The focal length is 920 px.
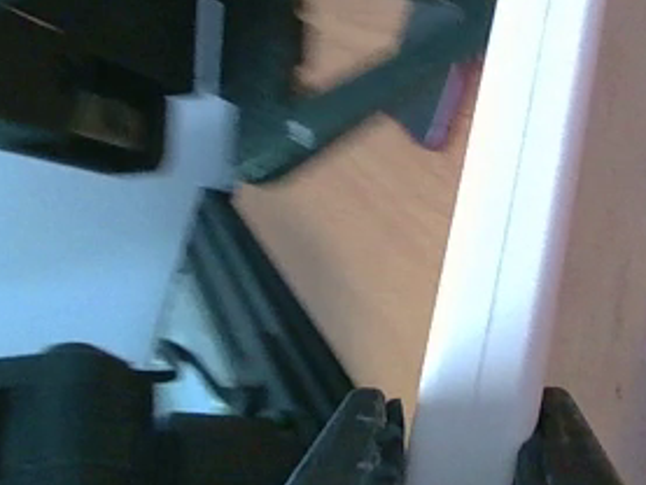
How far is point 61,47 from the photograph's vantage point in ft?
0.576

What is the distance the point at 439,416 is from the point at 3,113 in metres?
0.110

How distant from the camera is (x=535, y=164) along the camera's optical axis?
0.083 metres

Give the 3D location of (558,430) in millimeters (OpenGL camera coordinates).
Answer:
(21, -16, -81)

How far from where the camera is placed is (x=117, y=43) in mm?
198

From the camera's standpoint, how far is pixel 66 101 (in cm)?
17.8

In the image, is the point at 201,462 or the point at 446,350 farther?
the point at 201,462

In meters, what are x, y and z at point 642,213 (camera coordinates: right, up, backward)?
(0.048, 0.004, -0.133)

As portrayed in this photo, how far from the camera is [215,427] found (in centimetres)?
43.7

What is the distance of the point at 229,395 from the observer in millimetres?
535

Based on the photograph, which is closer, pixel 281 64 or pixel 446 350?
pixel 446 350

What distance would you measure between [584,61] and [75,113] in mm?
121

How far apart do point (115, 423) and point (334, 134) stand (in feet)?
0.757

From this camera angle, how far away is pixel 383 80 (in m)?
0.198

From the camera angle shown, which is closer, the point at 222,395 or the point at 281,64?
the point at 281,64

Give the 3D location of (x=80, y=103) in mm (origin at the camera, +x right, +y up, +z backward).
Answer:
(-46, 27, -182)

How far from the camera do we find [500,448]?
0.078 metres

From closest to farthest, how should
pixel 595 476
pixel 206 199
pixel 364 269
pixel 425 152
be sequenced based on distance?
pixel 595 476
pixel 425 152
pixel 364 269
pixel 206 199

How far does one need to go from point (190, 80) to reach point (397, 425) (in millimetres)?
151

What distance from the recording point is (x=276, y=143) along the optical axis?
212mm

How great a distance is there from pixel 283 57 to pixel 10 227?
526 millimetres

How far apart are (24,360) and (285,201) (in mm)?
192

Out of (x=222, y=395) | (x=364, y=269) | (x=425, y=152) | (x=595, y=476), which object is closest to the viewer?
(x=595, y=476)
